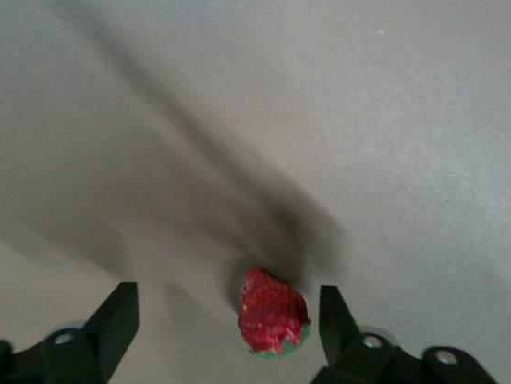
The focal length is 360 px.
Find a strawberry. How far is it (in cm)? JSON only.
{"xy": [273, 323], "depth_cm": 13.9}
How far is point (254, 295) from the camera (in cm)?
14.8
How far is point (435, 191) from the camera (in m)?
0.15
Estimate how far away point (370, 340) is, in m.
0.11
